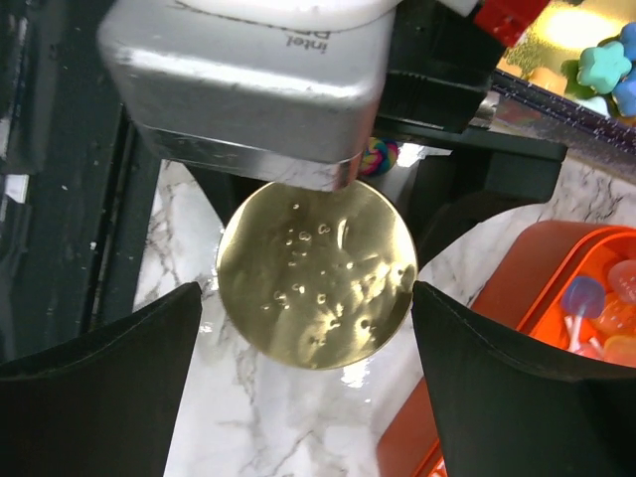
**How far is pixel x=478, y=215 from where the picture was taken? I need it in cm.**
14.0 centimeters.

**Can you estimate how far pixel x=276, y=179 is from pixel x=389, y=463? I need it in cm.**
19.3 centimeters.

**What depth would a depth sensor at the camera report for pixel x=313, y=456? I need it in cm.**
23.7 centimeters.

**Please tell me the depth of pixel x=239, y=155 as seen from the camera. I need it in cm.**
6.7 centimeters.

**closer one? pixel x=492, y=452 / pixel x=389, y=463**
Pixel x=492, y=452.

**what depth is pixel x=143, y=282 at
I need it in cm.**
23.0 centimeters.

**Along the viewing direction, how far away is pixel x=276, y=179? I need it in cm.**
7.2 centimeters.

